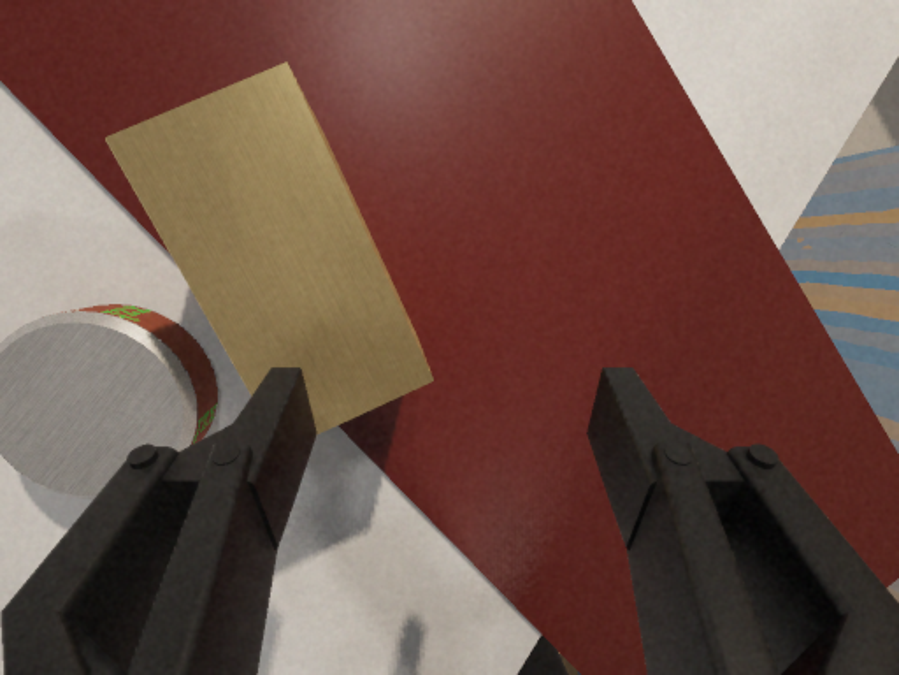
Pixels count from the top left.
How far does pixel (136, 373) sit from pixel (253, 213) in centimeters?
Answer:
10.5
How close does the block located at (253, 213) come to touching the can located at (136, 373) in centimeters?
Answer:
4.1
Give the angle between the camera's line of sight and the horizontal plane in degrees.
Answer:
77
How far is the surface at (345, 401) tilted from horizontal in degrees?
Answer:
0
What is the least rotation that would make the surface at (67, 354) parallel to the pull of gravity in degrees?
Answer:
90
